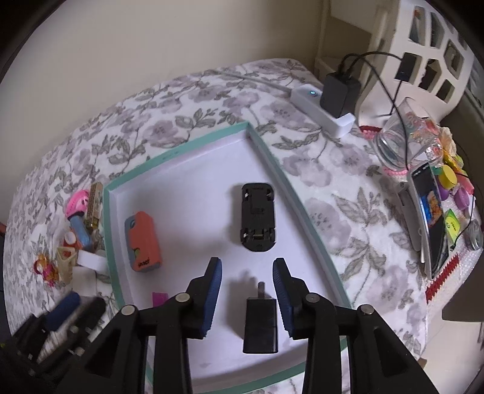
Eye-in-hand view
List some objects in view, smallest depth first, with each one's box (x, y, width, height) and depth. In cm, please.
1. black plastic part: [243, 298, 35, 56]; 12.9 cm
2. pink toy: [152, 292, 17, 15]; 17.3 cm
3. black plastic part: [240, 183, 35, 69]; 17.7 cm
4. black plastic part: [320, 72, 41, 47]; 18.9 cm
5. white tray: [103, 122, 247, 272]; 22.7 cm
6. white power strip: [290, 84, 65, 54]; 25.0 cm

